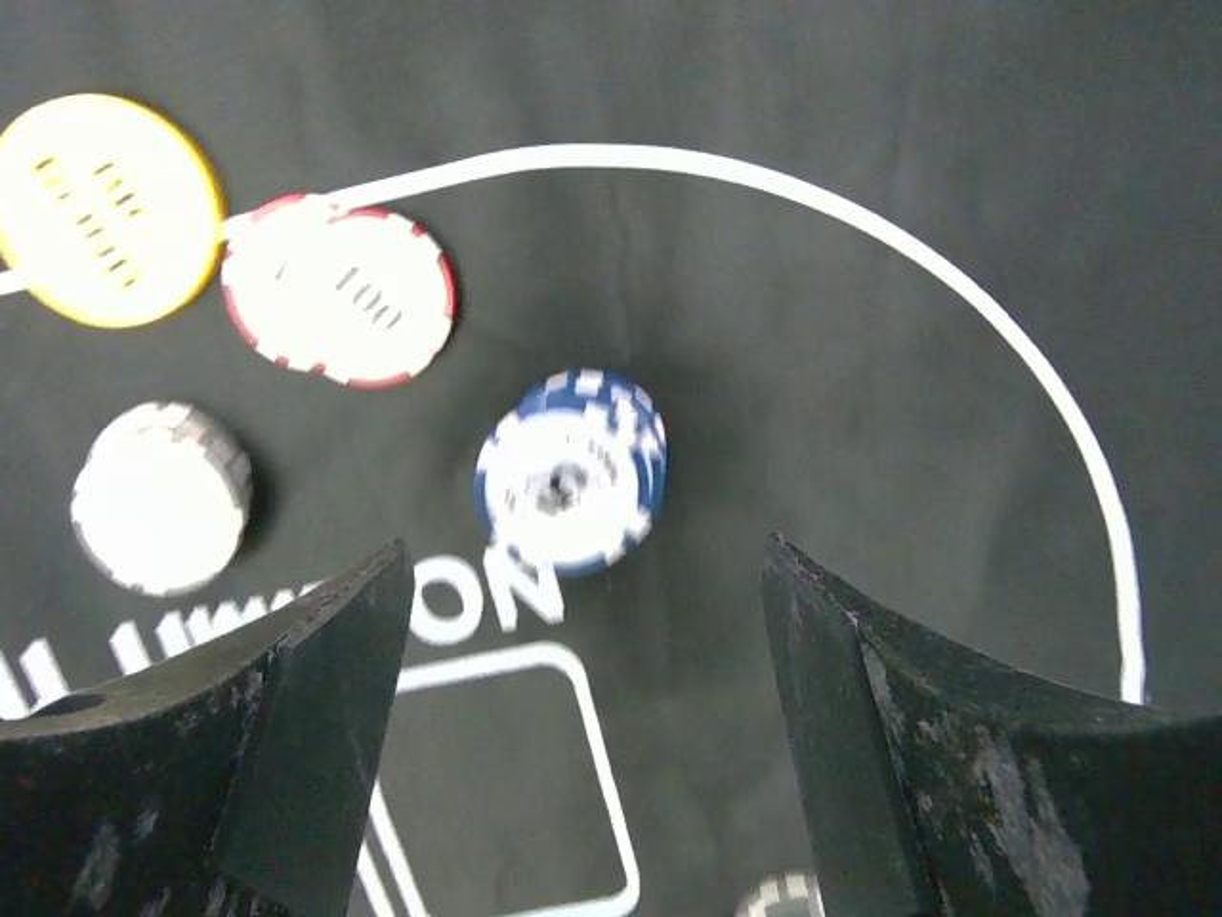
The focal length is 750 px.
### If the red-edged chip at (340, 291) were nudged slightly to the left from the camera's view, would the red-edged chip at (340, 291) and the yellow button at (105, 209) end up further apart or closer together?
closer together

### When the wrist drifts left in the image from above the red-edged chip at (340, 291), is it going away from or toward the yellow button at (105, 209)?
toward

